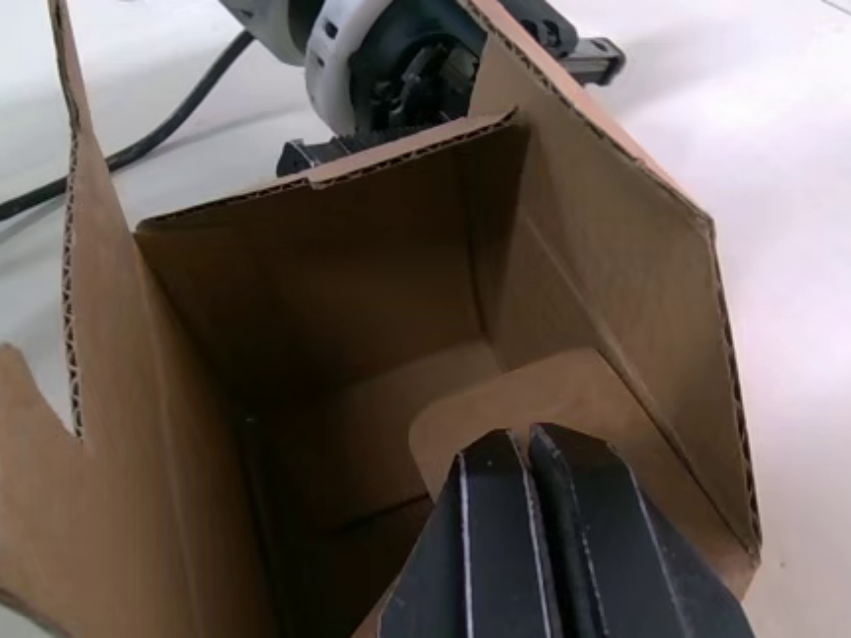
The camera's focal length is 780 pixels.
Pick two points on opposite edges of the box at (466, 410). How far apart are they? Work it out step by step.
Physical span: about 7.8 cm
Edge pixels: (68, 351), (748, 453)
Span in the image = sqrt((748 - 68)^2 + (453 - 351)^2) = 688 px
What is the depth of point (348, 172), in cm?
13.0
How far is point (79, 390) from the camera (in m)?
0.077
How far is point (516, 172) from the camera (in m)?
0.134
